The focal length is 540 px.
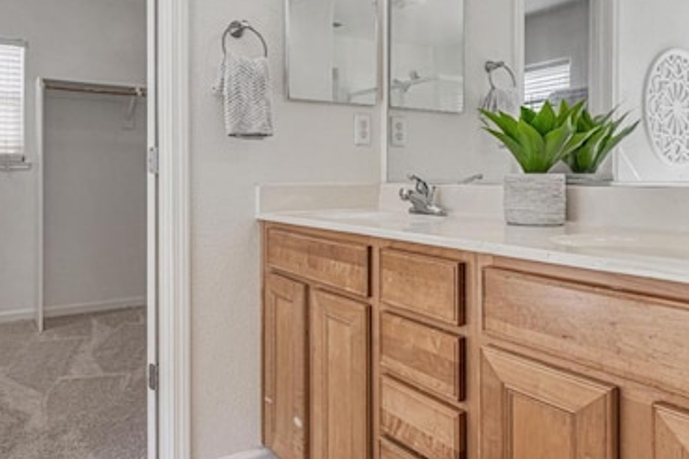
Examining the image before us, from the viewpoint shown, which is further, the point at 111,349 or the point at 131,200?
the point at 131,200

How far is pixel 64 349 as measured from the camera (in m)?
3.14

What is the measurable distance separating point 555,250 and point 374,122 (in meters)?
1.28

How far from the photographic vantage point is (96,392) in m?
2.55

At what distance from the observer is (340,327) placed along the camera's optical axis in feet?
4.97

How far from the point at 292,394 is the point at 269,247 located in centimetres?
47

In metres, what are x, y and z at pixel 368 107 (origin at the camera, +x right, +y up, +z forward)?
(0.09, 0.49, 2.14)

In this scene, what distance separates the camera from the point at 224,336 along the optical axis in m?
1.87

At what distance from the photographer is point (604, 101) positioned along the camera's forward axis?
1.51m

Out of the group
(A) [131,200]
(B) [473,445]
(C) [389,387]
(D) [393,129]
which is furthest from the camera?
(A) [131,200]

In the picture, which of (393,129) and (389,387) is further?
(393,129)

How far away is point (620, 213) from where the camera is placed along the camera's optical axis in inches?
58.2

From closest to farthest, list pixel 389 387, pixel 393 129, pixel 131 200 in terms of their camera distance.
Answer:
pixel 389 387 < pixel 393 129 < pixel 131 200

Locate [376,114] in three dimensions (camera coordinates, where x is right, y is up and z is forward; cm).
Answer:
(12, 47, 217)

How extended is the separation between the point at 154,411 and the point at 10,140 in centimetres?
273

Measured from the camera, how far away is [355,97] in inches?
82.5

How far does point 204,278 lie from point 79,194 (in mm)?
2671

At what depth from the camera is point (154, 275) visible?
1.79 m

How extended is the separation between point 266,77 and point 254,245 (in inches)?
22.9

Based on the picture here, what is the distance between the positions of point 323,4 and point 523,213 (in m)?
1.09

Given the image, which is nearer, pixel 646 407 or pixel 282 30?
pixel 646 407

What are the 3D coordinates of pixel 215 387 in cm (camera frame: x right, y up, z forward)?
(-44, -53, 187)

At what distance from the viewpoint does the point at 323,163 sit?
6.68 feet
